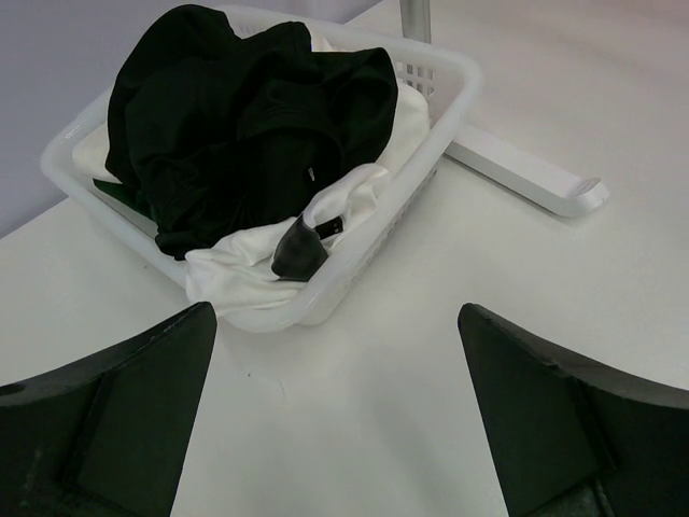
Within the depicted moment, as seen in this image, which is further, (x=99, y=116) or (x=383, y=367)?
(x=99, y=116)

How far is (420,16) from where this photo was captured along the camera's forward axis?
33.0cm

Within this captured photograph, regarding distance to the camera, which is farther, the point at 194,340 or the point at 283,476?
the point at 283,476

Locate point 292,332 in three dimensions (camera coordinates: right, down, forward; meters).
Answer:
(-0.046, 0.059, 0.356)

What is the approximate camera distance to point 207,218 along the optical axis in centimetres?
28.7

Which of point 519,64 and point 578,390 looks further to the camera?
point 519,64

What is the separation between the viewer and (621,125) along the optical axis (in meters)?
0.38

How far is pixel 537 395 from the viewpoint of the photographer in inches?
3.69

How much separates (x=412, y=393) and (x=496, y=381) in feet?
0.65

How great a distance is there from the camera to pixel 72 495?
2.86 inches

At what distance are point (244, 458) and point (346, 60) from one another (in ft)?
0.97

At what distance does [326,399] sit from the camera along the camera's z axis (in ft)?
1.05

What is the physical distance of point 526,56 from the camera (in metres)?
0.45

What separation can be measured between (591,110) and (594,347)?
0.773 feet

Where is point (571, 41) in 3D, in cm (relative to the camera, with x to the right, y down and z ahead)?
(24.2, -23.8, 44.7)

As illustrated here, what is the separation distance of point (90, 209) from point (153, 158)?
0.349ft

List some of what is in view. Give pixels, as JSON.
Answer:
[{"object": "white basket", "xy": [431, 129]}]

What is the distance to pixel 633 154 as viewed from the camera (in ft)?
1.18
